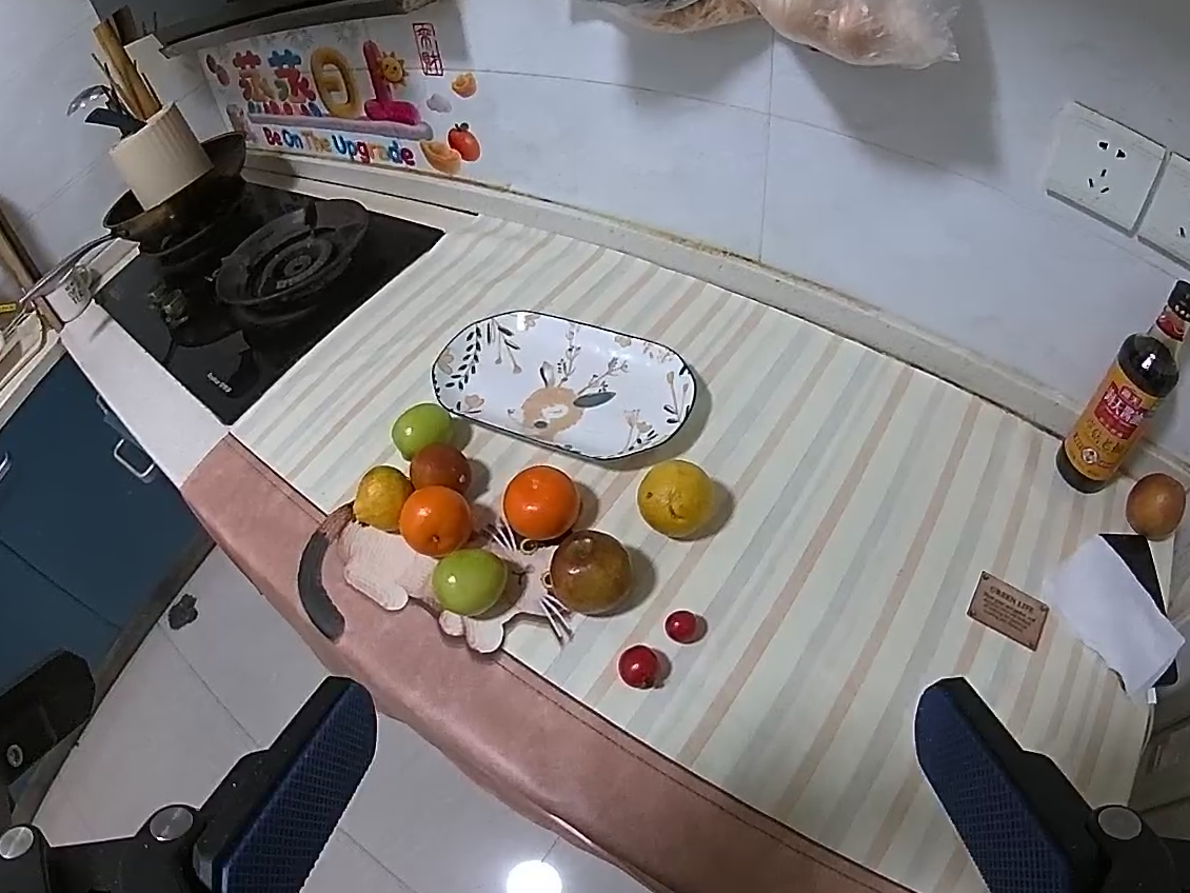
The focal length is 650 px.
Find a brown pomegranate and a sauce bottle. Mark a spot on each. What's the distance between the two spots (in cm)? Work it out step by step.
Brown pomegranate: at (590, 572), depth: about 48.6 cm
Sauce bottle: at (1119, 403), depth: about 46.4 cm
Gap across the image: about 48.5 cm
Depth gap = 48.6 - 46.4 = 2.2 cm
Straight-line distance = sqrt(gap across the image^2 + depth gap^2) = sqrt(48.5^2 + 2.2^2) = 48.5 cm
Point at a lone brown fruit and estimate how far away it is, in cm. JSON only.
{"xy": [1156, 503], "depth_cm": 49.2}
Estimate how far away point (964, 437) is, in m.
0.60
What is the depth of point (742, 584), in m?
0.53
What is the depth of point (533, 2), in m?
0.54
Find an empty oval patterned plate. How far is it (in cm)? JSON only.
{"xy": [461, 355], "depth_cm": 66.9}
